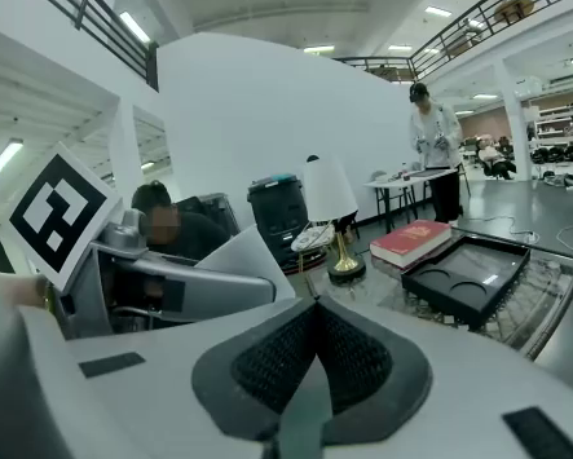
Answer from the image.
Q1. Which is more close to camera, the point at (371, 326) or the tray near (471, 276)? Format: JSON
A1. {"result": "point at (371, 326)"}

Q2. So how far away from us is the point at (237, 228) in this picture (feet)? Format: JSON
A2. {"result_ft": 7.9}

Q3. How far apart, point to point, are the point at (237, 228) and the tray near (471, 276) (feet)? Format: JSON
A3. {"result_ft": 7.5}

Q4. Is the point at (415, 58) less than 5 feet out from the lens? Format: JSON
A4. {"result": false}

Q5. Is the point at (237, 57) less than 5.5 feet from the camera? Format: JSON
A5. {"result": false}

